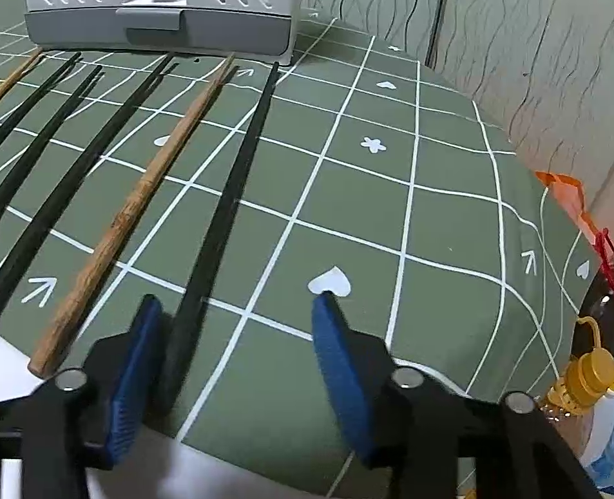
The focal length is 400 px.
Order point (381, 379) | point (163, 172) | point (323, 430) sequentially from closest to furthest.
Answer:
point (381, 379)
point (323, 430)
point (163, 172)

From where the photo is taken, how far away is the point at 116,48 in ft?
0.87

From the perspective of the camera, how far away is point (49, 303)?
0.12 m

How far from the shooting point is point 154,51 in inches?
10.65

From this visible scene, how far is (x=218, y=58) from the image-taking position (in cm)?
27.1

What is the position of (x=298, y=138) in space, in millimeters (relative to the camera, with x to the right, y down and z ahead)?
(-4, -60, 209)

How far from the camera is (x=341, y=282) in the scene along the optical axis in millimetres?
147

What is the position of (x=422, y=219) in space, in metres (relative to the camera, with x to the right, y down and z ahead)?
(0.054, -0.013, 0.178)

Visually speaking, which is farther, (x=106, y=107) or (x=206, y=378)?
(x=106, y=107)

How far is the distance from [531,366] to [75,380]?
0.21m

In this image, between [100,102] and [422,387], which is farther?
[100,102]

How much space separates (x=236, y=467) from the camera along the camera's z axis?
0.10 meters

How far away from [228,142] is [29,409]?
16.1 centimetres

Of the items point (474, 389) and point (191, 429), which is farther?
point (474, 389)

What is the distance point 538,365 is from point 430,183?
123 mm

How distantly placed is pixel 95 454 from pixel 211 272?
86 millimetres

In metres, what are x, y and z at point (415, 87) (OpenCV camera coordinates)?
(0.090, -0.124, 0.289)

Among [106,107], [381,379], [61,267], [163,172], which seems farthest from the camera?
[106,107]

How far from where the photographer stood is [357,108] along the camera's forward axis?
24.5 centimetres

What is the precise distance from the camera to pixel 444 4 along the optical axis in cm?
52.3

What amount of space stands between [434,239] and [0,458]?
0.17 meters

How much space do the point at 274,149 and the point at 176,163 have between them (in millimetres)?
51

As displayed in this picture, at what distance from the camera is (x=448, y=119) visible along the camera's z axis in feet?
0.83
